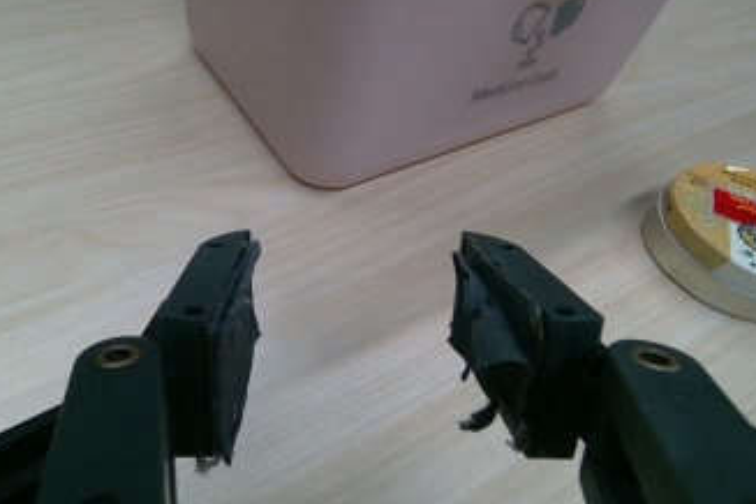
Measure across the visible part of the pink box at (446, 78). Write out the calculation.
Actual span ≈ 21.5 cm
Edge pixels: (218, 78), (616, 78)
Apparent span = 616 - 218 = 398 px
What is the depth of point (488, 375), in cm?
8.1
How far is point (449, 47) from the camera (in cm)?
18.4
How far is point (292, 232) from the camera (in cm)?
20.2
